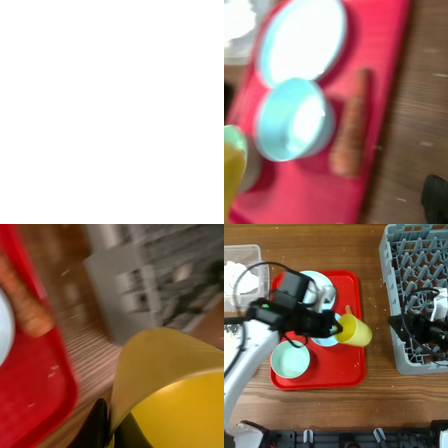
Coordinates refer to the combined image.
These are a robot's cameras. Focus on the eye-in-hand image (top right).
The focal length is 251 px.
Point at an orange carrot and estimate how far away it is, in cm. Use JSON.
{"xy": [349, 123], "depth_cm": 30.3}
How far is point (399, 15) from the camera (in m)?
0.33
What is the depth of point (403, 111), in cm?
29.5
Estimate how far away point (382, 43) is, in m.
0.34
